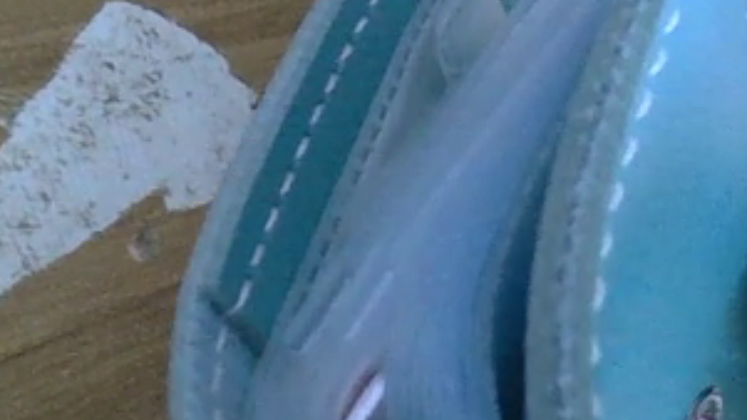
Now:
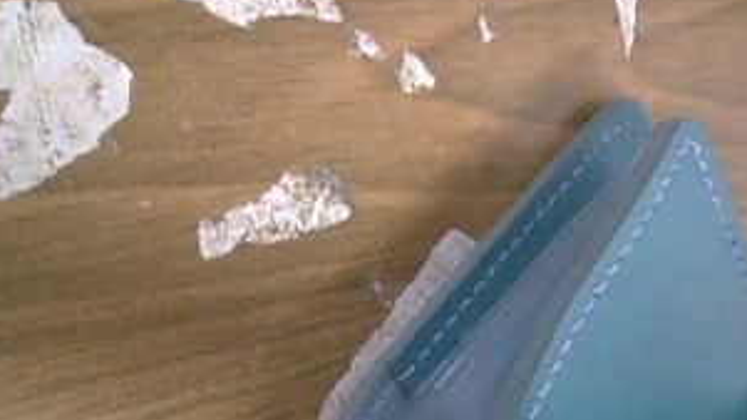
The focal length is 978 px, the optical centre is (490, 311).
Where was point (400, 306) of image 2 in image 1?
[29, 125]
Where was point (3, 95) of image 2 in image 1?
out of view
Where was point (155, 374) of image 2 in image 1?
out of view
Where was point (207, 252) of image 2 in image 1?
out of view
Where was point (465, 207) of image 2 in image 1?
out of view
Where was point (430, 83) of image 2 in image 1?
out of view
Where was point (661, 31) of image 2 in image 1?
out of view
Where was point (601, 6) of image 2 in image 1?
out of view
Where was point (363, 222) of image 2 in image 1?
out of view
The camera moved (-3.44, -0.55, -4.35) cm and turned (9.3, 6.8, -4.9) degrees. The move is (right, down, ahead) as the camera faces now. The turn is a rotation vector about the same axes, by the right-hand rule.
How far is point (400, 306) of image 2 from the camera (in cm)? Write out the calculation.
Match in image 1: (29, 125)
Lens distortion: small
With the camera's turn undone = (29, 125) rotated by (-9.3, -6.8, 4.9) degrees = (-98, 234)
Parallax in x = -98 - 400 = -498 px
Pixels from centre = -98 - 490 = -588 px
Depth = (focal length * move right - pixels from centre * move ahead) / parallax = (978 * (-3.44) - (-588) * (-4.35)) / (-498) = (-3364.32 - 2557.8) / (-498) = -5922.12 / (-498) = 11.9 cm
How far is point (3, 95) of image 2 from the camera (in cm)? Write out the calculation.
Match in image 1: out of view, so can't triangulate
Depth by eye ~ 8.4 cm
